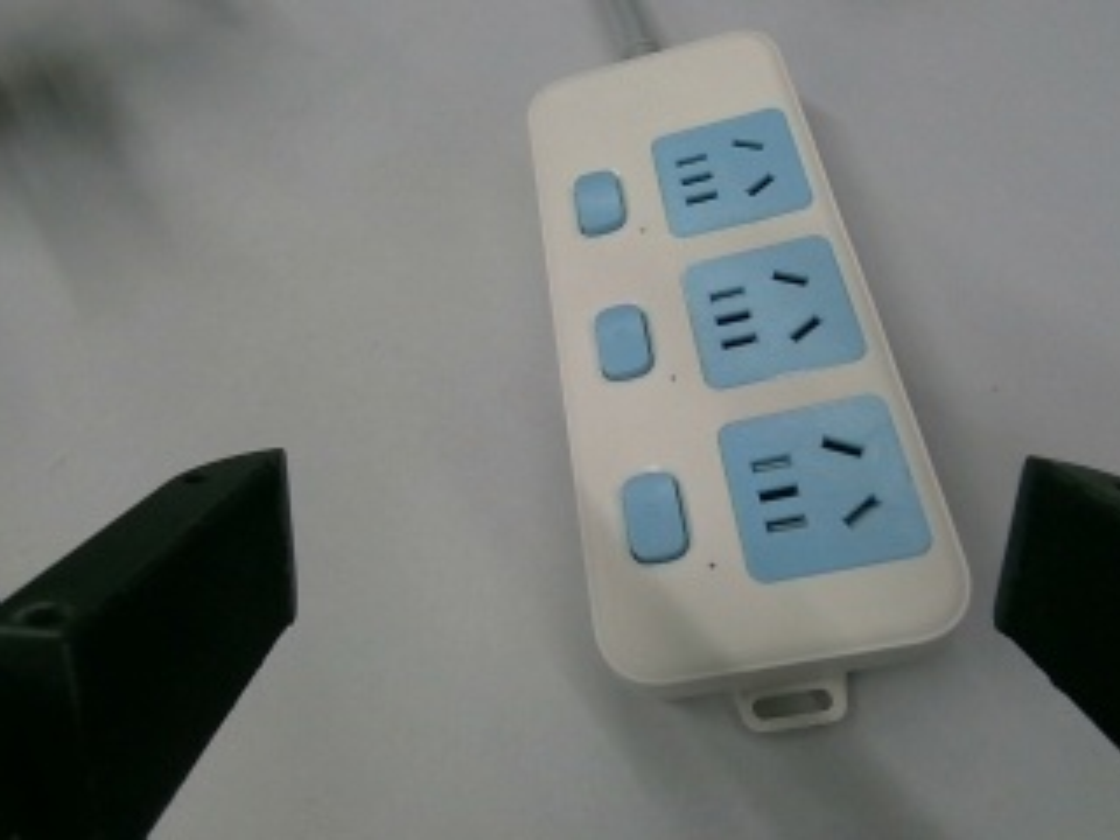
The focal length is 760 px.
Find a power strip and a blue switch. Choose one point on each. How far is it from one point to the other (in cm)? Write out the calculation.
Power strip: pixel (775, 554), depth: about 14.5 cm
Blue switch: pixel (652, 491), depth: about 15.6 cm
Difference across the image: about 2.5 cm
Depth difference = 15.6 - 14.5 = 1.1 cm
Distance = sqrt(difference across the image^2 + depth difference^2) = sqrt(2.5^2 + 1.1^2) = 2.7 cm
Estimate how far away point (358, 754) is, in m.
0.177
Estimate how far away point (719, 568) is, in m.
0.147
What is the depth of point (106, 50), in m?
0.339
